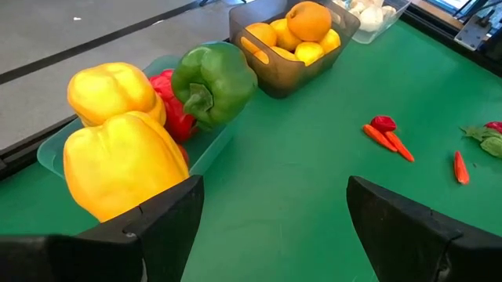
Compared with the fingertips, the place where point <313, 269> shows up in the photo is lower.
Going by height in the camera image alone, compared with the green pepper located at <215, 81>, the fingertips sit lower.
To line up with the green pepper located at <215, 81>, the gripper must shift left.
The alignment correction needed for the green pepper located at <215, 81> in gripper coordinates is 4 centimetres left and 3 centimetres up.
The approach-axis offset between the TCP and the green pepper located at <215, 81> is 13 centimetres.
